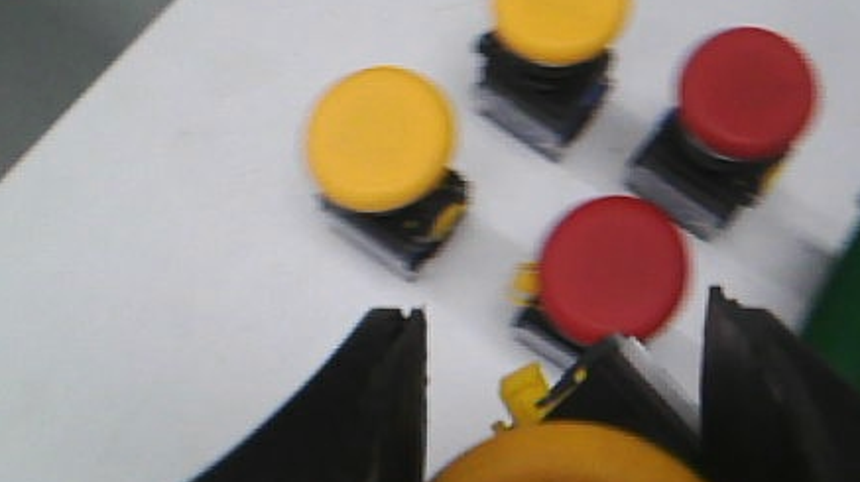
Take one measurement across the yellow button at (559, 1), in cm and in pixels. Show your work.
Real size ≈ 3.5 cm
Endpoints: (494, 1), (628, 1)
Apparent size = 628 − 494 = 134 px
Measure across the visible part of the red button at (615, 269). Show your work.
Real size ≈ 3.5 cm
Endpoints: (540, 269), (685, 269)
Apparent size = 685 − 540 = 145 px
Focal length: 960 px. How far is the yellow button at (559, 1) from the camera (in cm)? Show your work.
Depth = focal length × real size / apparent size = 960 × 3.5 / 134 = 25.1 cm
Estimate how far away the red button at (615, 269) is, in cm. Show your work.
Depth = focal length × real size / apparent size = 960 × 3.5 / 145 = 23.2 cm
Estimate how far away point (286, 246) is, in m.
0.30
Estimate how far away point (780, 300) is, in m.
0.30
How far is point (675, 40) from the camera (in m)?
0.34
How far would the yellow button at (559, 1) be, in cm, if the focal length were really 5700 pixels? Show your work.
Depth = focal length × real size / apparent size = 5700 × 3.5 / 134 = 148.9 cm
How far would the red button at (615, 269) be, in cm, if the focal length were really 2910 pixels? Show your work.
Depth = focal length × real size / apparent size = 2910 × 3.5 / 145 = 70.2 cm
